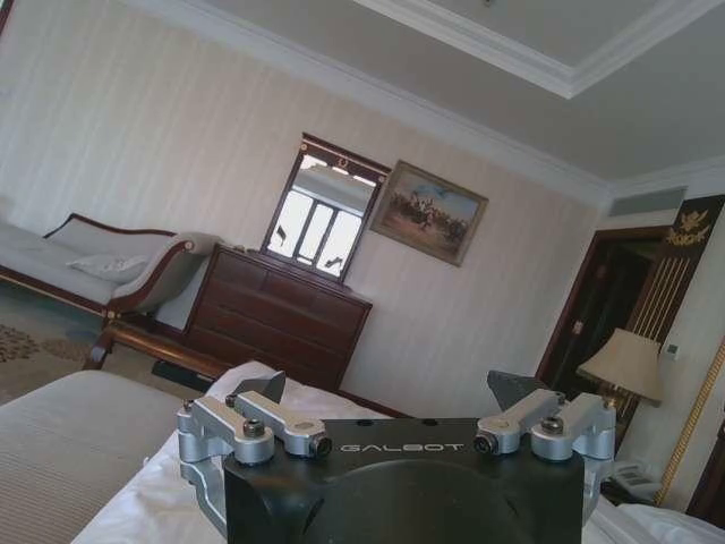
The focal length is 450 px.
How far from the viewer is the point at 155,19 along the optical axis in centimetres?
337.9

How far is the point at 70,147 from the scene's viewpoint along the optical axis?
338.7cm

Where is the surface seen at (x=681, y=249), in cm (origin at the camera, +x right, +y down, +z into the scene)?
(193.1, -16.2, 269.2)

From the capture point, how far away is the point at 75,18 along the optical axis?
333.0cm

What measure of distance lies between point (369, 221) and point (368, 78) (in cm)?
111.1

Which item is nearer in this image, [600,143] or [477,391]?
[600,143]

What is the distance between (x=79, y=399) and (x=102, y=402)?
61 millimetres

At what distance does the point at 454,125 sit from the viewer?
11.854 ft

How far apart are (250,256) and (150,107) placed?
4.884ft

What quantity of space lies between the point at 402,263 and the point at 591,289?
155.8 cm

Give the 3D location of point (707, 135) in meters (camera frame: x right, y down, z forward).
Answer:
(1.940, -0.797, 2.500)

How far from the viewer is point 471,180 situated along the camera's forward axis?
3652mm

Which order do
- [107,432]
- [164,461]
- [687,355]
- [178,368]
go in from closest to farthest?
[164,461]
[107,432]
[687,355]
[178,368]

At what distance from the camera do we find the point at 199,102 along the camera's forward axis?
135.73 inches

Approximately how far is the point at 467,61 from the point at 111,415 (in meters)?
2.623

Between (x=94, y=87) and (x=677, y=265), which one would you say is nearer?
(x=677, y=265)

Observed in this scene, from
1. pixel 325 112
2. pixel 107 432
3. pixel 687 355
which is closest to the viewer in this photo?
pixel 107 432

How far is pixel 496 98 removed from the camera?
3035mm

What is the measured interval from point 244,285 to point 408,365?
150.8 cm

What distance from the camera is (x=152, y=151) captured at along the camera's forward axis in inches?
135.49

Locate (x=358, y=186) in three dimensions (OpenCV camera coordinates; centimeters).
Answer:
(-4.2, -71.6, 354.7)

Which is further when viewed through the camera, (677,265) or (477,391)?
(477,391)

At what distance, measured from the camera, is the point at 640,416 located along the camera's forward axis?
2.527 meters
